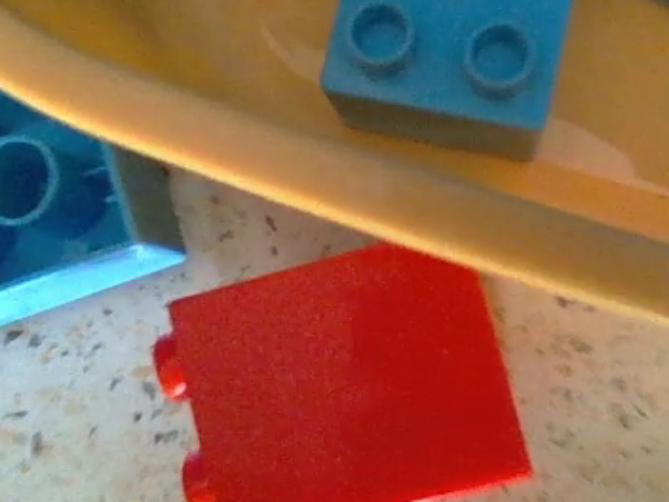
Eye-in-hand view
The camera is separated from the red lego near (346,390) by 3.5 inches.
Depth comparison of pixel (301,366) and pixel (314,63): the farther is pixel (314,63).
The camera is separated from pixel (282,417) by 3.5 inches.
The distance between the lens and pixel (658,421) is 4.4 inches.
The camera is separated from pixel (626,444) by 4.4 inches.
In camera coordinates, pixel (339,92) has a depth of 4.1 inches.
Measured from the camera, pixel (573,111) is 4.6 inches away.
